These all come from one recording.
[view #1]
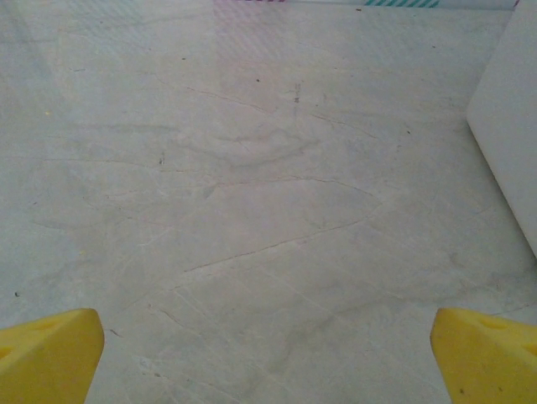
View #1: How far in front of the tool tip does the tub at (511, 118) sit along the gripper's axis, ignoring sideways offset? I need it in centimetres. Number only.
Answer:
12.3
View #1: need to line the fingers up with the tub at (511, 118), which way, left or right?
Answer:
right
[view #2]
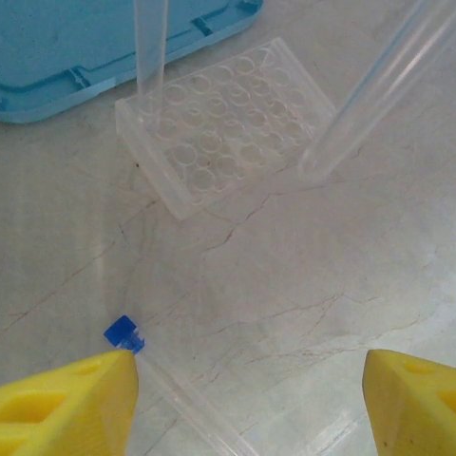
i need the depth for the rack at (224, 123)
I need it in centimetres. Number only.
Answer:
27.3
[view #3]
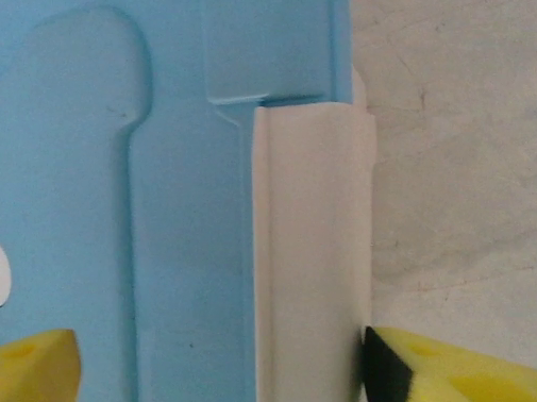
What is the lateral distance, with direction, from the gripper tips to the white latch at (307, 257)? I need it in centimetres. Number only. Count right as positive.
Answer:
+1.9
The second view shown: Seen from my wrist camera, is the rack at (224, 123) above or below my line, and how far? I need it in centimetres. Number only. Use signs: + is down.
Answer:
-2.2
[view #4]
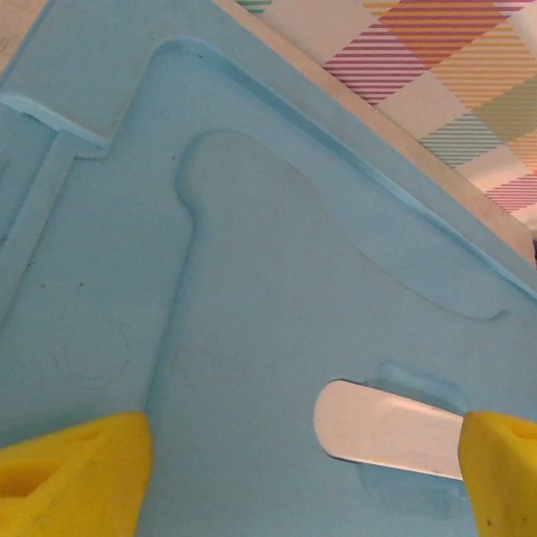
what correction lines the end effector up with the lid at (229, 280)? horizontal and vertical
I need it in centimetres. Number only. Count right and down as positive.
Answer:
(-2.1, -1.4)
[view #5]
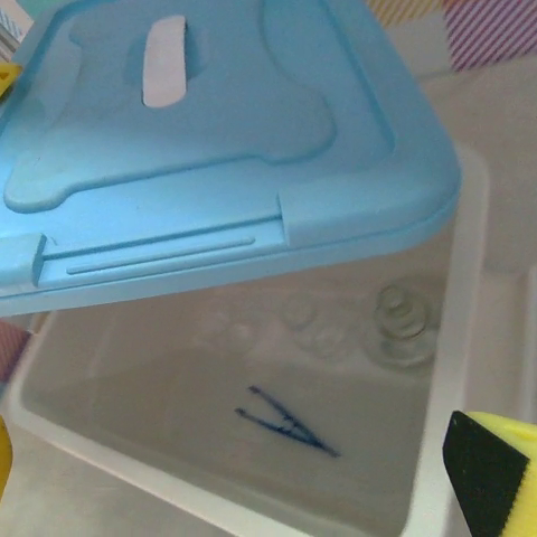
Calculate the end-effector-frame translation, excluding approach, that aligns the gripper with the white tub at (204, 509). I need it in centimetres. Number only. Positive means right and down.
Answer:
(-1.0, +13.8)
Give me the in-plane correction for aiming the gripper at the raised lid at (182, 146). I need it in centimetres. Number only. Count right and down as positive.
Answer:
(-2.0, -3.4)
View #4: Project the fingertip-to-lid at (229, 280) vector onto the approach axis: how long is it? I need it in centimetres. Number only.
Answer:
4.5
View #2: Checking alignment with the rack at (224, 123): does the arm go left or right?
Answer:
left
